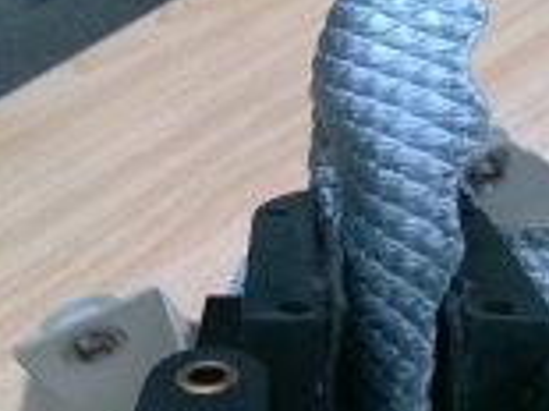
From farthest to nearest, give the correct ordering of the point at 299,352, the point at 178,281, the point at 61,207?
the point at 61,207
the point at 178,281
the point at 299,352

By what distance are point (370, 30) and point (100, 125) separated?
26.7 centimetres

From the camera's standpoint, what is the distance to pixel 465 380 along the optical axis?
7.8 centimetres

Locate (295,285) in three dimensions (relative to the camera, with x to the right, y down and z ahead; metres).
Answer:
(0.002, 0.008, 0.081)

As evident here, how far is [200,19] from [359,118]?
0.294m

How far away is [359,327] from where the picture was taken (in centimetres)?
8.8

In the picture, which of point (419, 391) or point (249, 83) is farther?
point (249, 83)

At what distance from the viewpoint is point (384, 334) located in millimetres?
86

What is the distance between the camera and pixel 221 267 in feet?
0.954

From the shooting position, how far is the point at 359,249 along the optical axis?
8.8 centimetres

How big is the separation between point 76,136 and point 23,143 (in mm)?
26

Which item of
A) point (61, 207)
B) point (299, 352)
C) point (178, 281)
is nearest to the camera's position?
point (299, 352)

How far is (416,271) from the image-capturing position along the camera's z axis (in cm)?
8.5

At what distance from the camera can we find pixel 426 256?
85 millimetres

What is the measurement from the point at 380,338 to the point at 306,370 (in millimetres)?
13

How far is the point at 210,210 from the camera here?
0.306 metres

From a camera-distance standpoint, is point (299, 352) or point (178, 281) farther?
point (178, 281)

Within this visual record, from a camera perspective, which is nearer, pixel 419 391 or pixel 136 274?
pixel 419 391

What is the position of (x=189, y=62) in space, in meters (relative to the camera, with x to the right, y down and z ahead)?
(-0.039, -0.066, 0.354)

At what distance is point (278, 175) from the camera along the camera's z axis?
309 mm

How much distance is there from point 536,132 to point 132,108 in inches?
6.80

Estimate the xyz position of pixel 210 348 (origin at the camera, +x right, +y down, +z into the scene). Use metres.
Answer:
(-0.006, 0.014, 0.074)

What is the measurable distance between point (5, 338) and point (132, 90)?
12.4 cm
